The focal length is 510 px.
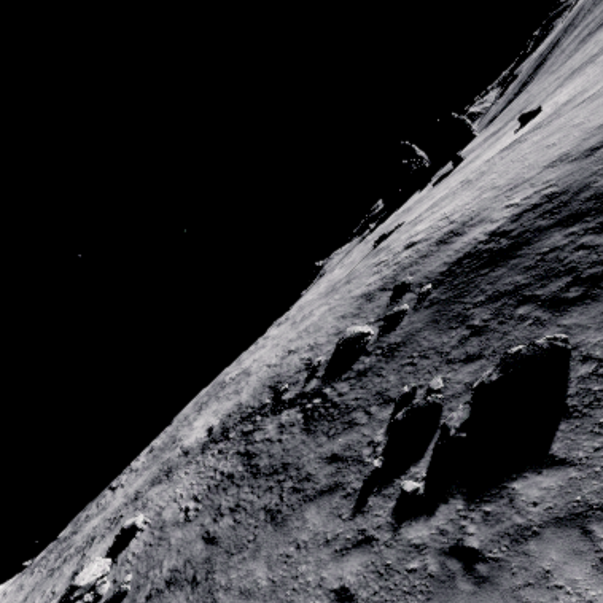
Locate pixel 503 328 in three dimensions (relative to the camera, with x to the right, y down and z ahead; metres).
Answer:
(4.70, 0.66, 11.44)

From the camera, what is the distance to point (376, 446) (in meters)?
11.4

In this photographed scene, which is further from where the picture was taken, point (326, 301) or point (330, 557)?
point (326, 301)

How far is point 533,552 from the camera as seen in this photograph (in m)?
6.40

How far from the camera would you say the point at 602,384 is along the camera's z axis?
7.84 meters

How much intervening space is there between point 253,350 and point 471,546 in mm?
31085

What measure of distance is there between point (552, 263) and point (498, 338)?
2.47m

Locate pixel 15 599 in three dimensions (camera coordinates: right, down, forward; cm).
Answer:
(-1434, 1509, 2550)

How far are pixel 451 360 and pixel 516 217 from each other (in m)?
6.39

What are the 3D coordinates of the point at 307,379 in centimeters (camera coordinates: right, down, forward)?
(29, 295, 1861)

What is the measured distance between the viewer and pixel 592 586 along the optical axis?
550 centimetres

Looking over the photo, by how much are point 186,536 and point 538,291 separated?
11.9 m

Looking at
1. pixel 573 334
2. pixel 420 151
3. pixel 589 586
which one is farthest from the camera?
pixel 420 151

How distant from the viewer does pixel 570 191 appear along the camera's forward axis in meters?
14.4

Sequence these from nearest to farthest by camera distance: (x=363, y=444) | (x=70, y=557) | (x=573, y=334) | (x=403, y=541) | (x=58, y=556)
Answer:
1. (x=403, y=541)
2. (x=573, y=334)
3. (x=363, y=444)
4. (x=70, y=557)
5. (x=58, y=556)

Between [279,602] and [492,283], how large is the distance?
30.7 feet

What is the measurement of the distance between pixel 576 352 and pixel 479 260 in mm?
6887

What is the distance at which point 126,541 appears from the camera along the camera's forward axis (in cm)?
1758

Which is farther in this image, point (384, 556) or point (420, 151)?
point (420, 151)

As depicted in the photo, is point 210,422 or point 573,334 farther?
point 210,422

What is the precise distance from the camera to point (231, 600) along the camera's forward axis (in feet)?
34.7

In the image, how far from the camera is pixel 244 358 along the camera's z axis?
37.2 metres

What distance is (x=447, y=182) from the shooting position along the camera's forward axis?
4422cm
